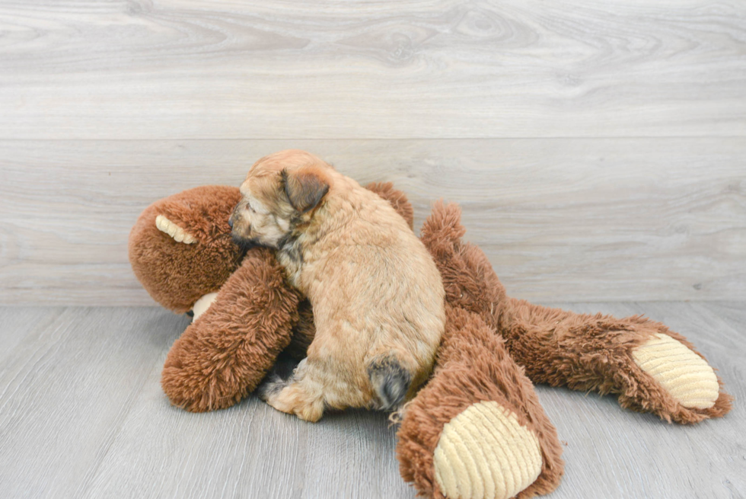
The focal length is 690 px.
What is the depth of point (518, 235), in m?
0.848
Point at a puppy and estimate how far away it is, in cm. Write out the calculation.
Pixel: (344, 285)
Endpoints: (291, 150), (394, 408)
Apparent size = sqrt((394 - 291)^2 + (408 - 150)^2) = 278 px
Physical size ≈ 25.0 cm
Depth = focal length * physical size / apparent size = 690 * 25.0 / 278 = 62.1 cm
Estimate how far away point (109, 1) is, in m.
0.762
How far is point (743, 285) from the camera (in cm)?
89.2
